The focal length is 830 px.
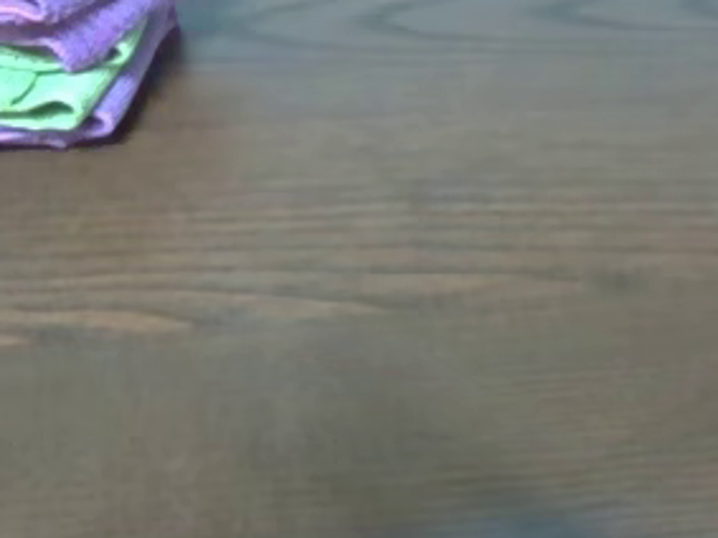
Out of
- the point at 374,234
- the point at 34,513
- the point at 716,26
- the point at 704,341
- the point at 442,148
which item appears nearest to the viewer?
the point at 34,513

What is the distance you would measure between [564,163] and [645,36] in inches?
5.69

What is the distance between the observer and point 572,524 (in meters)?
0.248

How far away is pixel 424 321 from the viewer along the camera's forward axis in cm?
31.8

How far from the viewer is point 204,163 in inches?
15.94

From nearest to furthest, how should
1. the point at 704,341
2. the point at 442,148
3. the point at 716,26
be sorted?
the point at 704,341 → the point at 442,148 → the point at 716,26

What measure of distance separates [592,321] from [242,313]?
0.447 ft

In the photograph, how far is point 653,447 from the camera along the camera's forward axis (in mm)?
267

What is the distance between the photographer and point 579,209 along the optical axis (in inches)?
14.36

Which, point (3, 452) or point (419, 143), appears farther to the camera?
point (419, 143)

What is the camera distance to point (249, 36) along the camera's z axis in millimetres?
500

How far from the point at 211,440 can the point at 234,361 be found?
0.035 m

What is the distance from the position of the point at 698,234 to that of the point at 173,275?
0.223m

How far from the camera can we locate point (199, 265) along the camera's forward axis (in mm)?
349

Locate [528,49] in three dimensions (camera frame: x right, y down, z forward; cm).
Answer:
(9.8, -12.5, 47.5)

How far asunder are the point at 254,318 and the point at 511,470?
0.118 m

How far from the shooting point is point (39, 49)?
39.2cm

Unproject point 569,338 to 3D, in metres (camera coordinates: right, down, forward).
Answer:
(0.080, 0.027, 0.307)

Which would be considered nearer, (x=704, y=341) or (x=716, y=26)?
(x=704, y=341)

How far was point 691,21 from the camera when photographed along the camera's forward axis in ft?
1.624

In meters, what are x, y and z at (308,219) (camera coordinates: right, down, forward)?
(-0.021, -0.021, 0.369)

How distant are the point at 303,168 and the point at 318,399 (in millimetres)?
142

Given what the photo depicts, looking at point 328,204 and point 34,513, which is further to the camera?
point 328,204
